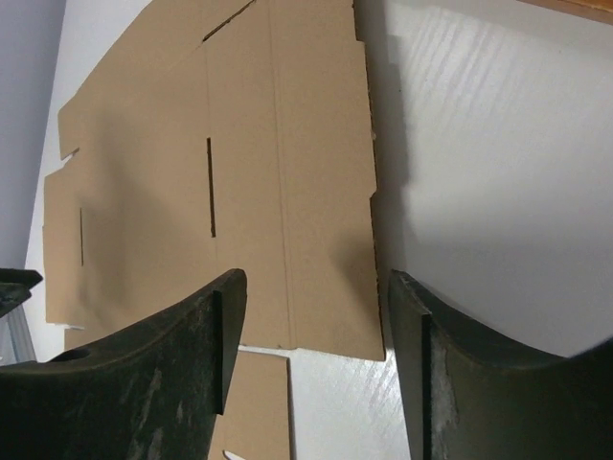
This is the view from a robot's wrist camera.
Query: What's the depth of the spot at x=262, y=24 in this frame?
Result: 21.7 centimeters
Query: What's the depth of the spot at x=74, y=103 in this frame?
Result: 48.0 centimeters
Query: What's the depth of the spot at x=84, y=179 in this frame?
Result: 44.0 centimeters
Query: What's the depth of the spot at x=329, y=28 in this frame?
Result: 18.0 centimeters
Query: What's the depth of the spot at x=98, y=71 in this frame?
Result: 42.1 centimeters
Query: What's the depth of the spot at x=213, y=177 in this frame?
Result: 24.9 centimeters
